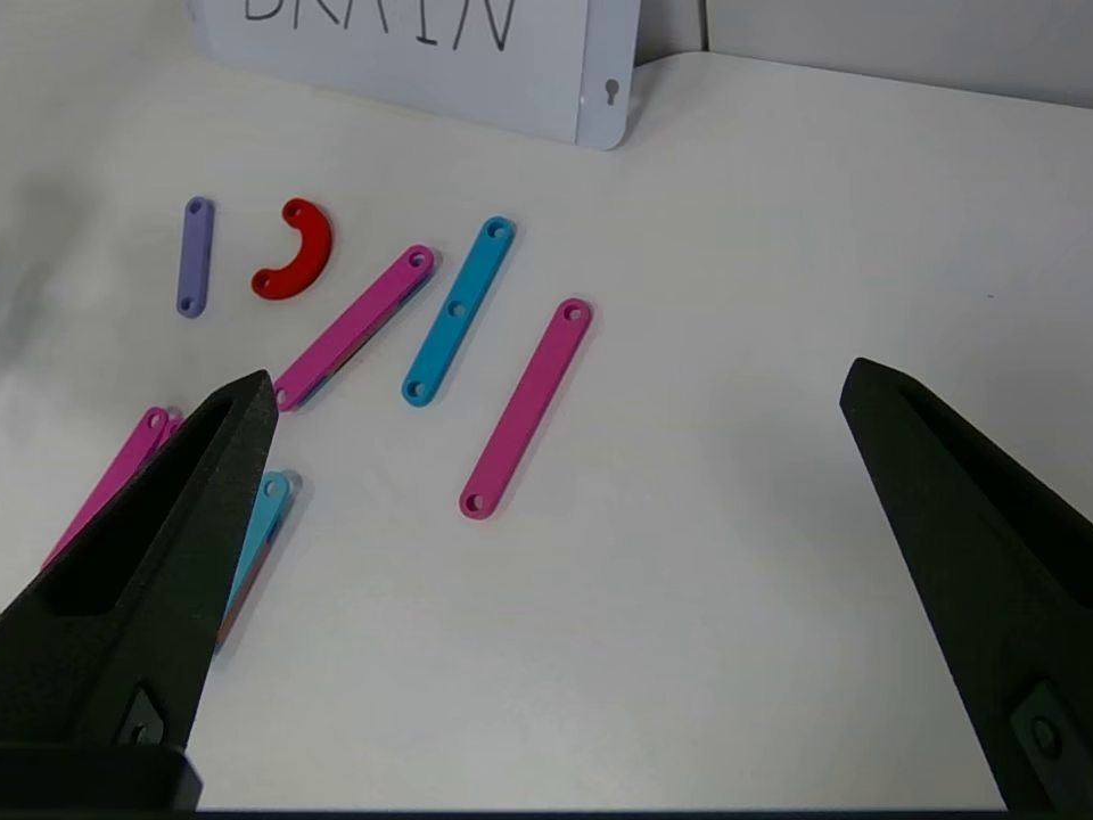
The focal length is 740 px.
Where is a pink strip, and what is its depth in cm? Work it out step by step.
Location: (570, 322)
Endpoints: (470, 517), (582, 301)
Apparent size = √((582 − 470)² + (517 − 301)²) = 243 px
Actual size ≈ 13.0 cm
Depth = focal length × actual size / apparent size = 740 × 13.0 / 243 = 39.6 cm
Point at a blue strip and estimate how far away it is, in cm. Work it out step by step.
Location: (494, 237)
Endpoints: (411, 404), (505, 218)
Apparent size = √((505 − 411)² + (404 − 218)²) = 208 px
Actual size ≈ 12.0 cm
Depth = focal length × actual size / apparent size = 740 × 12.0 / 208 = 42.7 cm
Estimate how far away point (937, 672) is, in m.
0.310
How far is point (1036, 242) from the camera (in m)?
0.341
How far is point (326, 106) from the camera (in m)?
0.501
